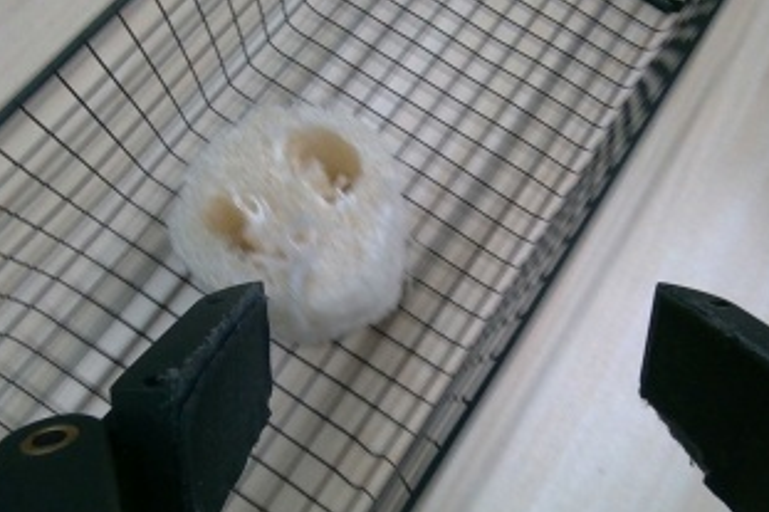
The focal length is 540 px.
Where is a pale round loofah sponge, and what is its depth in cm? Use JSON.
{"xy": [288, 216], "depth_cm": 13.5}
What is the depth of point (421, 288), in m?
0.22
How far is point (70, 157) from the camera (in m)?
0.22
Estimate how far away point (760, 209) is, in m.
0.24
